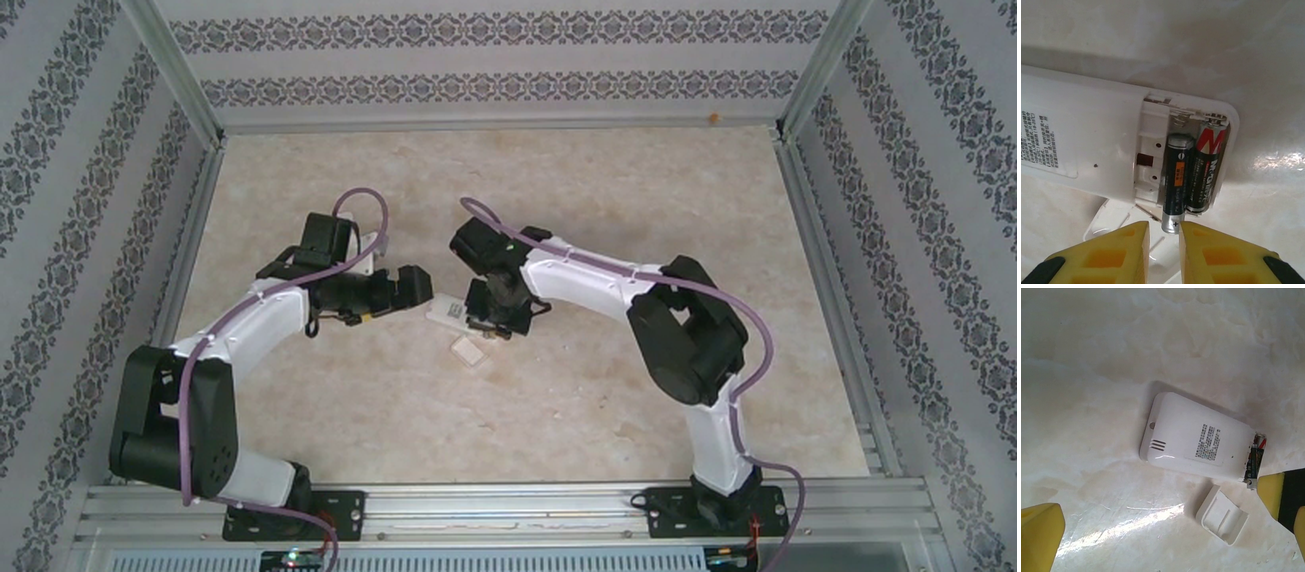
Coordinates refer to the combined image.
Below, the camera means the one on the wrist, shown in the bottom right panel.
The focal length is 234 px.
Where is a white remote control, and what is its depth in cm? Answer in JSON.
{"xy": [1193, 438], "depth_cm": 17.2}
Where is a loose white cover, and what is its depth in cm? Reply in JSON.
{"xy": [1224, 514], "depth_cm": 22.2}
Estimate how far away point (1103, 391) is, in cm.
15.0
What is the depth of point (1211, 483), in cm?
21.0
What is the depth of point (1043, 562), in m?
0.082
